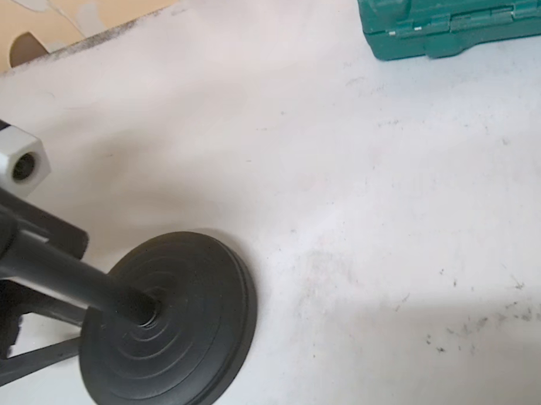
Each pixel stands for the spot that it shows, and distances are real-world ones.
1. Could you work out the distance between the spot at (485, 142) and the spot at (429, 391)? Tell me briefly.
Around 141 millimetres, point to point.
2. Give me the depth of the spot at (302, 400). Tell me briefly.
Approximately 197 millimetres.
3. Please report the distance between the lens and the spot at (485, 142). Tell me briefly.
Somewhere near 225 millimetres.
